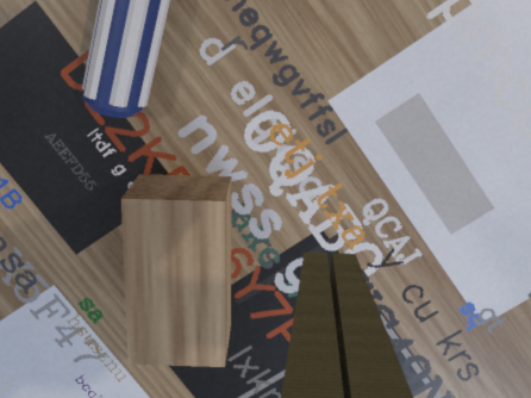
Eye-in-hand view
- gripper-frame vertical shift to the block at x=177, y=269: Down by 5.5 cm.
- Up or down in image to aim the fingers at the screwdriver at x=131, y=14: Up.
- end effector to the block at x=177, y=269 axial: 6.2 cm.
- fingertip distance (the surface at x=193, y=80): 10.9 cm.
